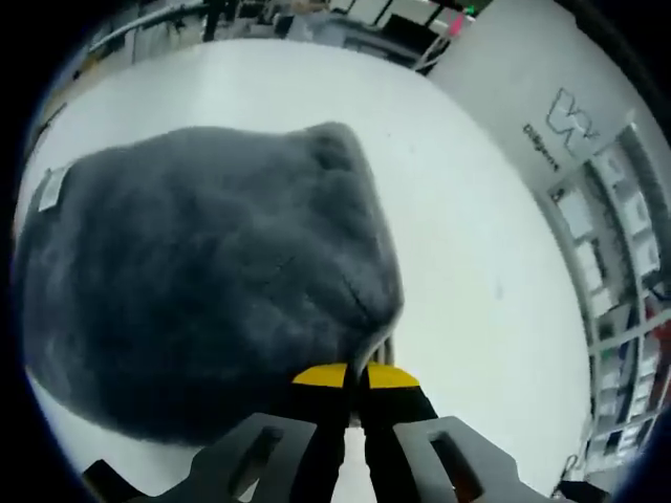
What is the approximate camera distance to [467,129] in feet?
1.473

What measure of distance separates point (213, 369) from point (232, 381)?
0.010m

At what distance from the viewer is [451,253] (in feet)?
0.639

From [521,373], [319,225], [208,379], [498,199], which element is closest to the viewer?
[208,379]

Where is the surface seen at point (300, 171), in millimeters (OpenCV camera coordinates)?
(-30, -53, 121)

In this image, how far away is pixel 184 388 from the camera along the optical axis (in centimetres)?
6.6

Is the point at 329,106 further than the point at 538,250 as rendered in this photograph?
No

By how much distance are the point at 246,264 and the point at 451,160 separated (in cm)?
31.7

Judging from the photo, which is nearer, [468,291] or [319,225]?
[319,225]

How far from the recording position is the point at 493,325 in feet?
0.608

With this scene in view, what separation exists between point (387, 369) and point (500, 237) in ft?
0.888

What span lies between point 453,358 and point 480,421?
80 millimetres

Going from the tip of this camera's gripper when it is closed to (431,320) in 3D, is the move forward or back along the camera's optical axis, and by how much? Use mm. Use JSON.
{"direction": "forward", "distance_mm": 28}

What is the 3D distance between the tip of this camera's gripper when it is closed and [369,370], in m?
0.035

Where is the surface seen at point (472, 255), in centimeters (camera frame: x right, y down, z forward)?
(12.9, -0.6, 21.0)

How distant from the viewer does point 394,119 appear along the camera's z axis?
269 millimetres

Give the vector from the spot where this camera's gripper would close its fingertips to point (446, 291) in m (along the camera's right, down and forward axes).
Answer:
(0.069, -0.030, 0.045)

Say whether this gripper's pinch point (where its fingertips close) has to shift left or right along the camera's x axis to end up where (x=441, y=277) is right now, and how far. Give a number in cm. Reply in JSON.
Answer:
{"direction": "right", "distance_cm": 6.6}

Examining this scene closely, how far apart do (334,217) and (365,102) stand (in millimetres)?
256

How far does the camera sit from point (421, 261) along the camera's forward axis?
0.174 metres

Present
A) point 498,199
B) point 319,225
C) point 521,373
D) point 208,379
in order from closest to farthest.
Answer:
point 208,379
point 319,225
point 521,373
point 498,199

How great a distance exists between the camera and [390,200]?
0.615 ft

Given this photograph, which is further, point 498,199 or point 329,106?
point 498,199

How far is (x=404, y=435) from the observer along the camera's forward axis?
0.166 ft

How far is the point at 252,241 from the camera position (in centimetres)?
10.3

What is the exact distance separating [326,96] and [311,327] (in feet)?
0.909

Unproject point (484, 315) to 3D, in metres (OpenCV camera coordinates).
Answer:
(0.131, 0.053, 0.184)
